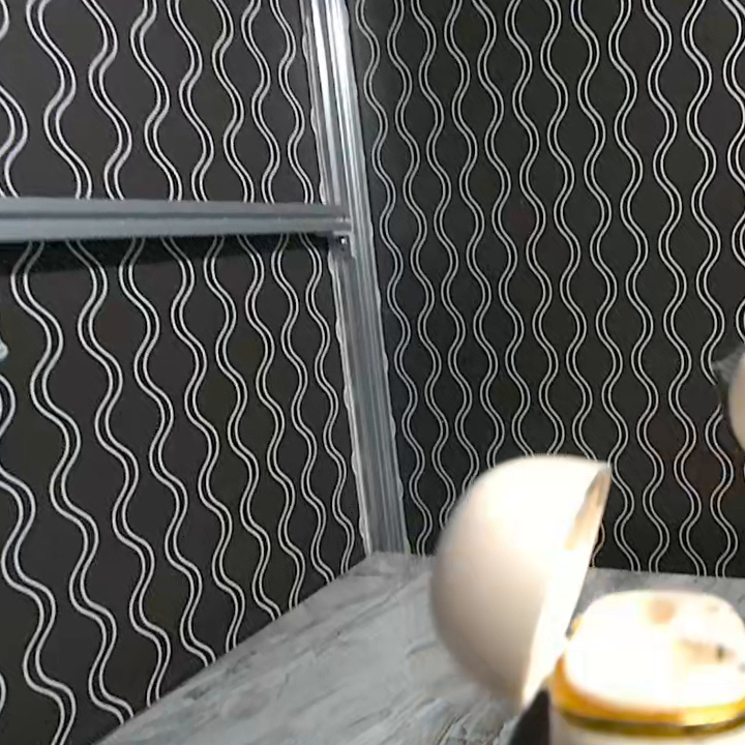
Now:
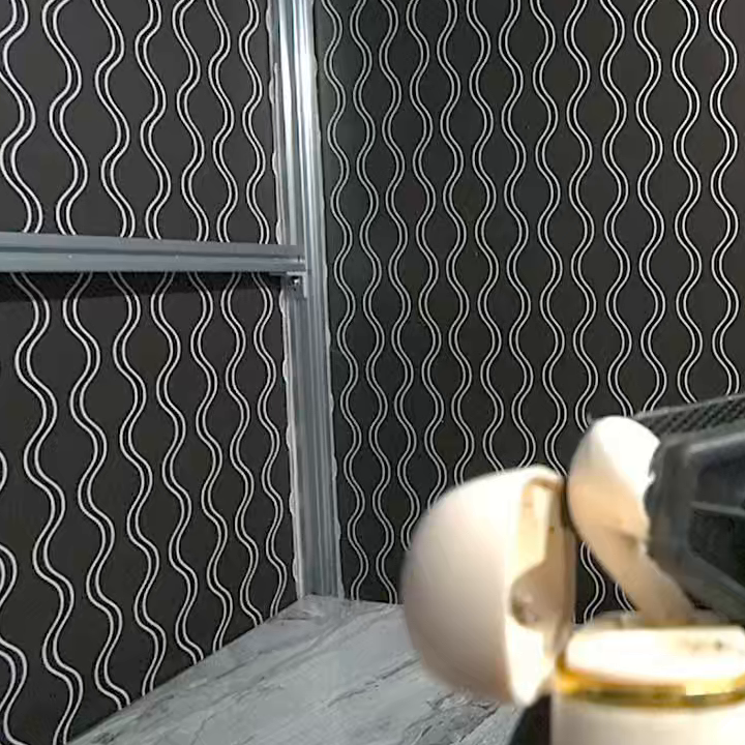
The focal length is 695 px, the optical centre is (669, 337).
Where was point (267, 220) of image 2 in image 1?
[310, 180]
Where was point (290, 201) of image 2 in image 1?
[331, 159]
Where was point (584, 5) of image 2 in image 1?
out of view
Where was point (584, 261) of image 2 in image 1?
[633, 202]
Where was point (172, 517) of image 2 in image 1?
[241, 480]
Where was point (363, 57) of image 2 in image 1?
[395, 3]
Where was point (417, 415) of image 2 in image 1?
[471, 370]
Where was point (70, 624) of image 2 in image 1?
[153, 585]
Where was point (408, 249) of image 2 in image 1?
[452, 203]
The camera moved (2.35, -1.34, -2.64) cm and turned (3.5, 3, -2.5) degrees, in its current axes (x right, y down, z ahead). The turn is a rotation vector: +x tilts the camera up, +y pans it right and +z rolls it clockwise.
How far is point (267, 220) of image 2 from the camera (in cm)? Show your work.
In image 1: (310, 180)
Lens distortion: small, but non-square pixels can throw off triangulation
Estimated depth ≈ 85.5 cm
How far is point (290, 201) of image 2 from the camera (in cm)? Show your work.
In image 1: (331, 159)
Lens distortion: small, but non-square pixels can throw off triangulation
Estimated depth ≈ 87.3 cm
